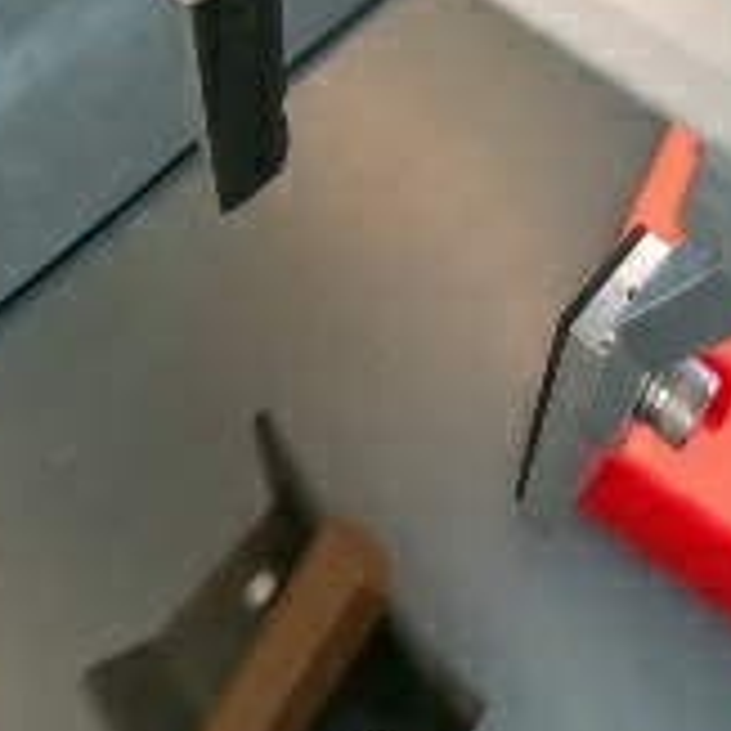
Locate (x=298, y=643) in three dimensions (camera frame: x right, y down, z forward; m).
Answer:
(-0.024, 0.075, 0.244)

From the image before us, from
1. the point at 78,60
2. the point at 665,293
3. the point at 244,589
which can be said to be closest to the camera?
the point at 665,293

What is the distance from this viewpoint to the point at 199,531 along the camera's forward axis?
1.093 feet

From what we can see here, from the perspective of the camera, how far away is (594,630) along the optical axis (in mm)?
317

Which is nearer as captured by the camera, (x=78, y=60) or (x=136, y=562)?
(x=136, y=562)

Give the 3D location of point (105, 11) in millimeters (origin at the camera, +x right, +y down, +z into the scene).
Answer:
(-143, -145, 391)

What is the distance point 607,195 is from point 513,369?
4.22 inches

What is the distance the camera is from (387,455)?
1.149 feet

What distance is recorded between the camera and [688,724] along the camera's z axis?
302 millimetres

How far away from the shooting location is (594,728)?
0.986 ft

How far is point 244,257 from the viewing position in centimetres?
39.5

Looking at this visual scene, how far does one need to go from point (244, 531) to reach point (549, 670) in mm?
150

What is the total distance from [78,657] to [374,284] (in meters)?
0.206

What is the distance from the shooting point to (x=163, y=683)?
0.293m

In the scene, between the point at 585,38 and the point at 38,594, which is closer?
the point at 585,38

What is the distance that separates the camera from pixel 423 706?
0.936 feet

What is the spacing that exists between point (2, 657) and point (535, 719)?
243 millimetres

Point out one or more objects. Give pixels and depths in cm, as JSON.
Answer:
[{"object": "peg", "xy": [275, 679], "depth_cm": 24.7}]
